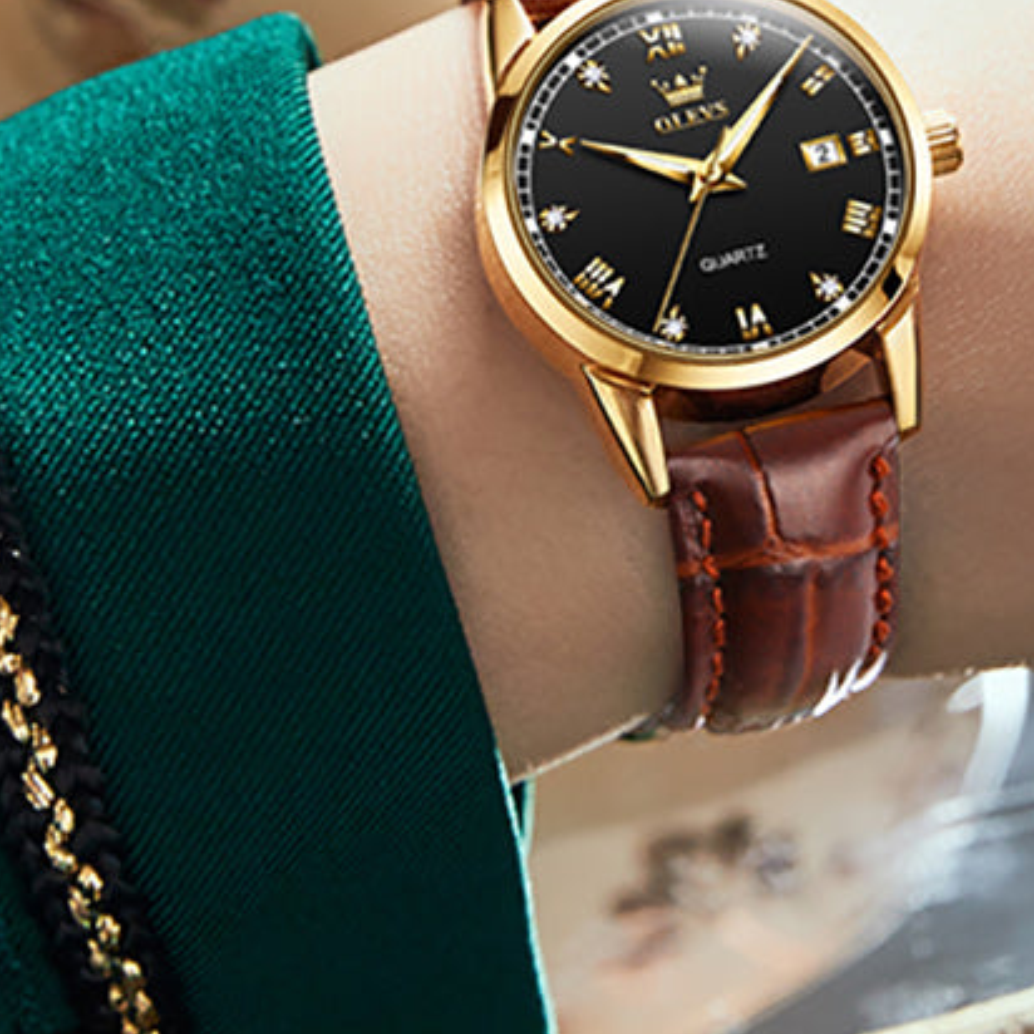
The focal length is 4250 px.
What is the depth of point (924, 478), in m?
0.304
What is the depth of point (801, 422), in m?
0.293
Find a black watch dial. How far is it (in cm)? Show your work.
Position in the image: (711, 169)
Edge pixels: (518, 134), (907, 209)
Apparent size = sqrt((907 - 518)^2 + (209 - 134)^2) = 396 px
Real size ≈ 2.7 cm
Depth = focal length * real size / apparent size = 4250 * 2.7 / 396 = 29.0 cm
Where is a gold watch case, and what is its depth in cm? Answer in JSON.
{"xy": [653, 370], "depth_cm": 28.8}
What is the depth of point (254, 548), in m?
0.284
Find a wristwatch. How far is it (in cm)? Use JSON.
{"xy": [716, 274], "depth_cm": 29.1}
